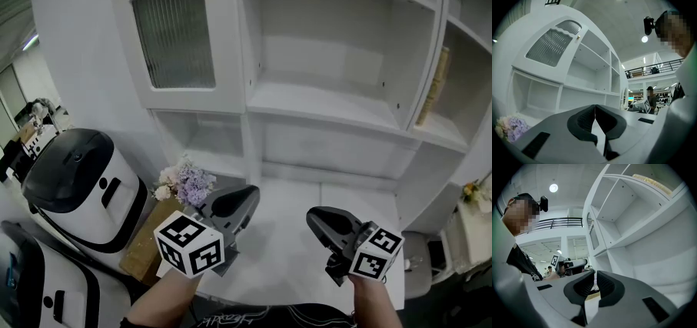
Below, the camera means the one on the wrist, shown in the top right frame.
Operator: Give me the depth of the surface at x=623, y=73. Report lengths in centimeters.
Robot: roughly 173.0 centimeters
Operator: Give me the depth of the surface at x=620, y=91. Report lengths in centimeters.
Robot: roughly 66.9 centimeters
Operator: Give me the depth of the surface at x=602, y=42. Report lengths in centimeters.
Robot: roughly 54.8 centimeters
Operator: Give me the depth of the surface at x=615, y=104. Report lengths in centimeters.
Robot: roughly 65.9 centimeters
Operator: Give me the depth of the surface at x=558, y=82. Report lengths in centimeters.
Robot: roughly 19.7 centimeters
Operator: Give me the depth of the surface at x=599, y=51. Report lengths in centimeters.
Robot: roughly 69.6 centimeters
